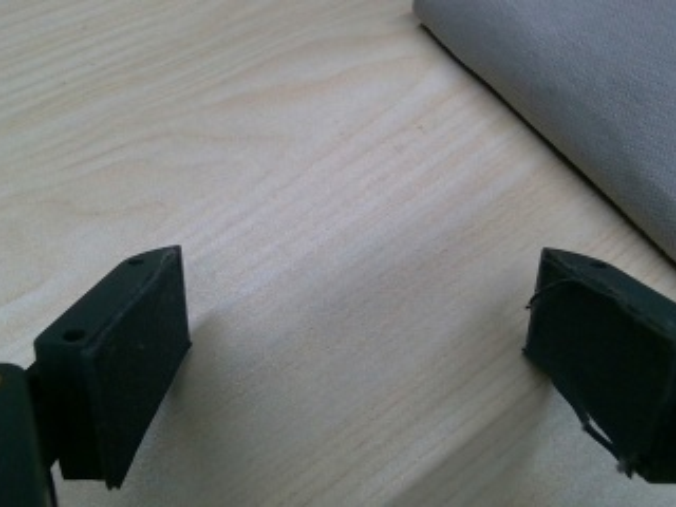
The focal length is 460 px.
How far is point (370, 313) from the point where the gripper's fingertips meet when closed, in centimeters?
0.9

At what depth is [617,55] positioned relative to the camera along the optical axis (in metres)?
0.12

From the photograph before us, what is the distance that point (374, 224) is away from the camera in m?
0.12

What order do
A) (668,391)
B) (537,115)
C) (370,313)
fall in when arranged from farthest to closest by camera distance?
(537,115) > (370,313) > (668,391)

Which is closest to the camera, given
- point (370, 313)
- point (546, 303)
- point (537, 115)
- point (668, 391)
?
point (668, 391)

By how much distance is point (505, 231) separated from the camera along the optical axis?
119 mm

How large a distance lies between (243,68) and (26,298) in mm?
92

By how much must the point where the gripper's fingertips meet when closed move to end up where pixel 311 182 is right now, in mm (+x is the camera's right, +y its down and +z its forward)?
(-13, -27, 11)

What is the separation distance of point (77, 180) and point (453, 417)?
0.374 ft

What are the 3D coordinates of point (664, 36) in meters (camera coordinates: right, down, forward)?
(0.080, -0.053, 0.114)

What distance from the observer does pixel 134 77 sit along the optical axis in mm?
143

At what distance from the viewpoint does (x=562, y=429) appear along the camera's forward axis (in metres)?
0.10

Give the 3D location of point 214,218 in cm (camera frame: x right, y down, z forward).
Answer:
(-3.2, -0.9, 11.9)

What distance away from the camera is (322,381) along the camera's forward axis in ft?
0.33

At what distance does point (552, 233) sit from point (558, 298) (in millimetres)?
40

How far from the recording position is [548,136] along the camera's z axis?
5.10 inches

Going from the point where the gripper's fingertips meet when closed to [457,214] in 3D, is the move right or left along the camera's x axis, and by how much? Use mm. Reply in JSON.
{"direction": "right", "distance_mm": 26}

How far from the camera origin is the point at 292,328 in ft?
0.35

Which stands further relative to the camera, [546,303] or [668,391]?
[546,303]

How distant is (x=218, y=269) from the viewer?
0.369ft

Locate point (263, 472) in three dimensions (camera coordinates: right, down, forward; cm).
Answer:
(-1.5, 4.4, 9.2)

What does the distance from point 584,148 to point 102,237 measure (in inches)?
4.99

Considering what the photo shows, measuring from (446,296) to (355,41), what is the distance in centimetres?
9.3

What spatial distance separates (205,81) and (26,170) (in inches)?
2.29

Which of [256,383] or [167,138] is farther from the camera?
[167,138]

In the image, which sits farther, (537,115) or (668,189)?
(537,115)

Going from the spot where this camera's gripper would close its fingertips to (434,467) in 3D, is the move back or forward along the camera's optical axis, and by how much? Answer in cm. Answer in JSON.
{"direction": "back", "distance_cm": 2.1}
